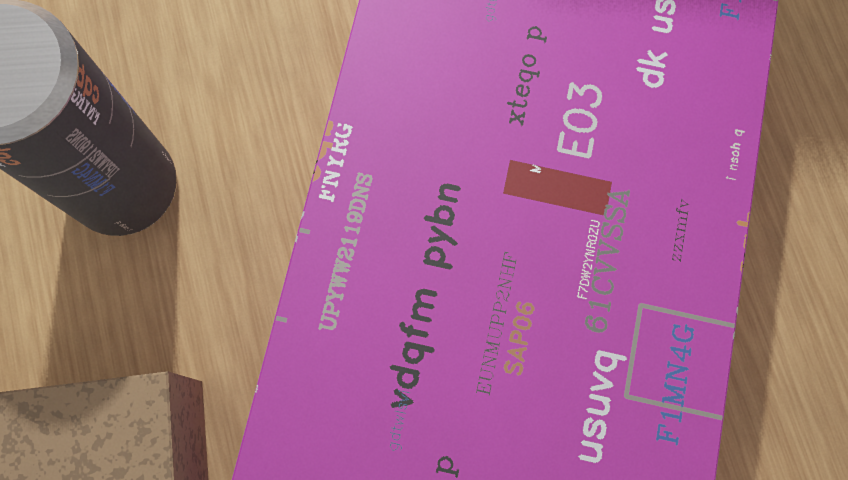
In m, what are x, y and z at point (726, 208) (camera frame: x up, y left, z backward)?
(0.013, -0.128, -0.351)

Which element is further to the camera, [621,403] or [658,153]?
[658,153]

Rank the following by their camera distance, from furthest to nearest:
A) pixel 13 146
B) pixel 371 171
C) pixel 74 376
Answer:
pixel 74 376 → pixel 371 171 → pixel 13 146

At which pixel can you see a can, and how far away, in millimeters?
(75, 129), 290 millimeters

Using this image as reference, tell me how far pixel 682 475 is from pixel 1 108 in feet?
0.92

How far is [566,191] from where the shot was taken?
1.152ft

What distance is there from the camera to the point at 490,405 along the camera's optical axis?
330 millimetres

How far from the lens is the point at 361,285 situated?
0.34 meters

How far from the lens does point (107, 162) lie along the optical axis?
32.3 cm

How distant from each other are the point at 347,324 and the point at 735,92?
0.20m

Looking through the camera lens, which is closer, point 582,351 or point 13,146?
point 13,146

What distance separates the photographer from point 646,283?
34.3cm

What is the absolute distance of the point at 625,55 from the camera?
366 mm

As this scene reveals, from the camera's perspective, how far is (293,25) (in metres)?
0.43

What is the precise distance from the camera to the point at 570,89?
0.36 meters

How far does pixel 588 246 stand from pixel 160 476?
0.633 feet

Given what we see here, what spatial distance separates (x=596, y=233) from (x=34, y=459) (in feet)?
0.79

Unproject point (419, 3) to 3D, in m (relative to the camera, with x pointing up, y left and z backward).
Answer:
(0.105, 0.002, -0.370)
